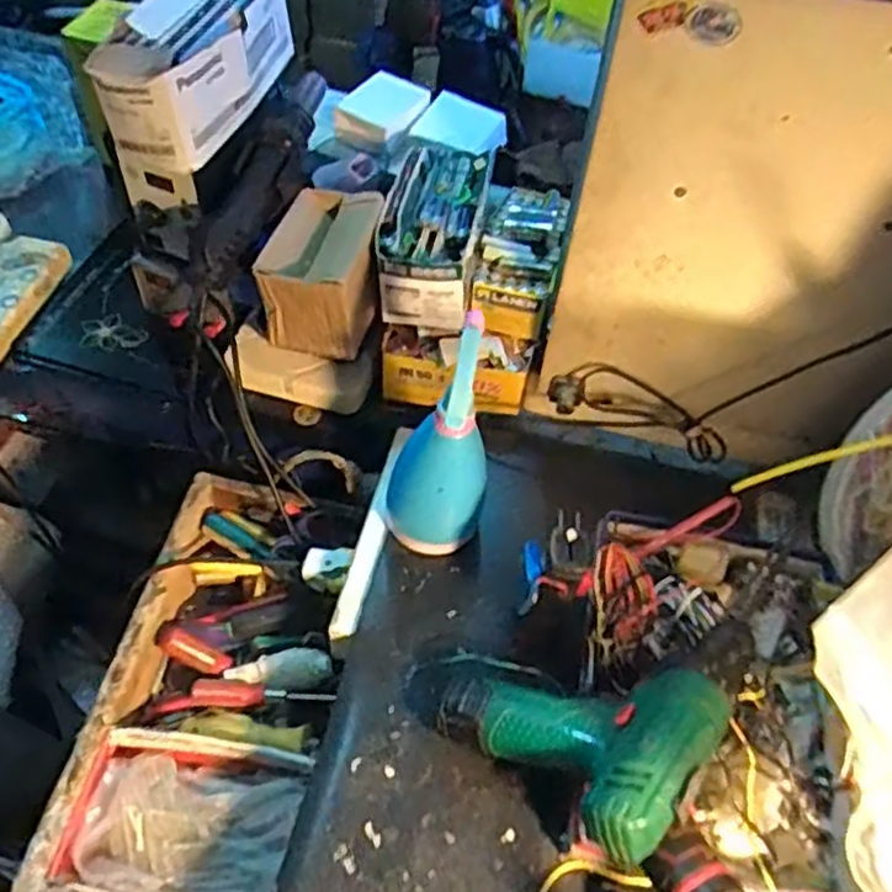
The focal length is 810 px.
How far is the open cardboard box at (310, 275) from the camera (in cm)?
74.7
